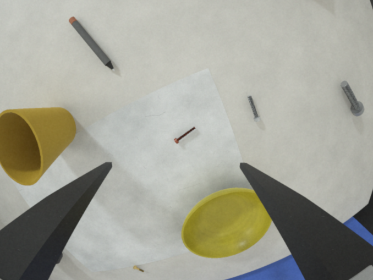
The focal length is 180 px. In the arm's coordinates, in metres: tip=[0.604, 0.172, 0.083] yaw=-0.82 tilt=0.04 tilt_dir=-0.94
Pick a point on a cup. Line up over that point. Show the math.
Cup: pixel (23, 143)
Going straight down, the gripper lands at: (172, 128)
Error right in the image ≈ -0.197 m
Error up in the image ≈ -0.003 m
Image right, in the arm's axes = (cos(yaw), sin(yaw)) = (cos(-0.82), sin(-0.82)) = (0.682, -0.731)
Image up, in the arm's axes = (-sin(yaw), cos(yaw)) = (0.731, 0.682)
Move = error right × image right + error up × image up = -0.197 × (0.682, -0.731) + (-0.003) × (0.731, 0.682) = (-0.137, 0.142) m
New position = tip + move = (0.604, 0.172) + (-0.137, 0.142) = (0.467, 0.314) m
Length of the move = √((-0.137)² + 0.142²) = 0.197 m
Lined up already (within 0.02 m)? 0.197 ≥ 0.02, so no
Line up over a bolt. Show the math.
Bolt: pixel (183, 135)
Going straight down, the gripper lands at: (172, 128)
Error right in the image ≈ 0.014 m
Error up in the image ≈ -0.008 m
Image right, in the arm's axes = (cos(yaw), sin(yaw)) = (cos(-0.82), sin(-0.82)) = (0.682, -0.731)
Image up, in the arm's axes = (-sin(yaw), cos(yaw)) = (0.731, 0.682)
Move = error right × image right + error up × image up = 0.014 × (0.682, -0.731) + (-0.008) × (0.731, 0.682) = (0.004, -0.016) m
New position = tip + move = (0.604, 0.172) + (0.004, -0.016) = (0.608, 0.156) m
Length of the move = √(0.004² + (-0.016)²) = 0.016 m
Lined up already (within 0.02 m)? 0.016 < 0.02, so yes
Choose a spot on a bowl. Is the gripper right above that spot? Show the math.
Bowl: pixel (225, 223)
Going straight down, the gripper lands at: (172, 128)
Error right in the image ≈ 0.091 m
Error up in the image ≈ -0.167 m
Image right, in the arm's axes = (cos(yaw), sin(yaw)) = (cos(-0.82), sin(-0.82)) = (0.682, -0.731)
Image up, in the arm's axes = (-sin(yaw), cos(yaw)) = (0.731, 0.682)
Move = error right × image right + error up × image up = 0.091 × (0.682, -0.731) + (-0.167) × (0.731, 0.682) = (-0.060, -0.180) m
New position = tip + move = (0.604, 0.172) + (-0.060, -0.180) = (0.544, -0.008) m
Length of the move = √((-0.060)² + (-0.180)²) = 0.190 m
Lined up (within 0.02 m)? 0.190 ≥ 0.02, so no
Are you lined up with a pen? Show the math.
Pen: pixel (91, 43)
Going straight down, the gripper lands at: (172, 128)
Error right in the image ≈ -0.103 m
Error up in the image ≈ 0.115 m
Image right, in the arm's axes = (cos(yaw), sin(yaw)) = (cos(-0.82), sin(-0.82)) = (0.682, -0.731)
Image up, in the arm's axes = (-sin(yaw), cos(yaw)) = (0.731, 0.682)
Move = error right × image right + error up × image up = -0.103 × (0.682, -0.731) + 0.115 × (0.731, 0.682) = (0.014, 0.154) m
New position = tip + move = (0.604, 0.172) + (0.014, 0.154) = (0.618, 0.326) m
Length of the move = √(0.014² + 0.154²) = 0.155 m
Lined up (within 0.02 m)? 0.155 ≥ 0.02, so no
